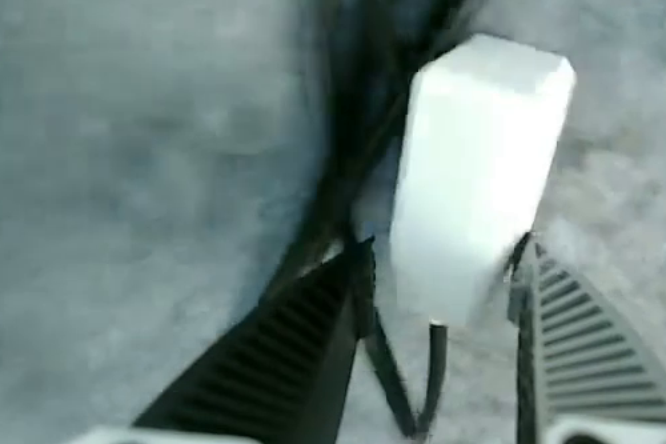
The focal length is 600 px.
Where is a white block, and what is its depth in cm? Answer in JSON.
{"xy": [476, 164], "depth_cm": 11.7}
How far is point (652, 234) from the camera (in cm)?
15.9
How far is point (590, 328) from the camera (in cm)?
9.9
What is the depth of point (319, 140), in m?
0.143
